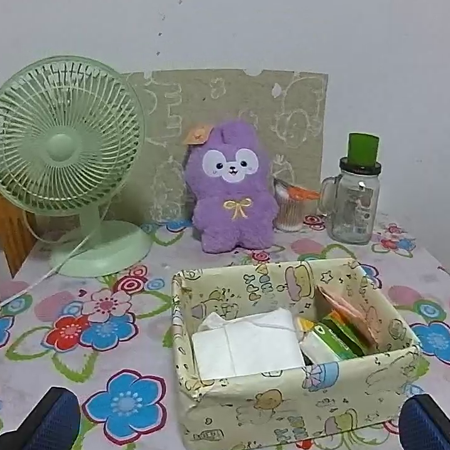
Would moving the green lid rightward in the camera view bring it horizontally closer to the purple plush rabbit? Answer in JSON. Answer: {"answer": "no"}
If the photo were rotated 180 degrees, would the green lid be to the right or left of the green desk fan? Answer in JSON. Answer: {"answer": "left"}
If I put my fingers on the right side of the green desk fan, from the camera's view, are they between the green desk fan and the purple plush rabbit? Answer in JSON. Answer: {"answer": "yes"}
